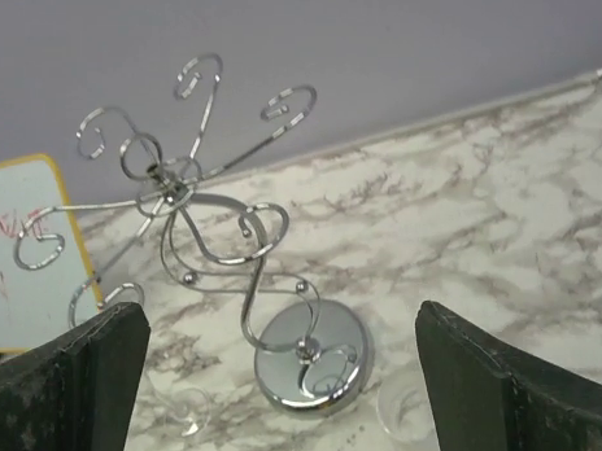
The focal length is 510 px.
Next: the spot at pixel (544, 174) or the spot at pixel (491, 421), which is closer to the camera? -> spot at pixel (491, 421)
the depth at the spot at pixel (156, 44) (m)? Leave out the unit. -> 0.686
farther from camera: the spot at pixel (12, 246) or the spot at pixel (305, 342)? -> spot at pixel (12, 246)
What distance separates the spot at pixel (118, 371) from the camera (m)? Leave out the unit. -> 0.123
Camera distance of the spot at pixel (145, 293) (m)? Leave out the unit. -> 0.777
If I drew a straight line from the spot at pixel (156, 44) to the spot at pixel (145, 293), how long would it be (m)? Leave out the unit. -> 0.361
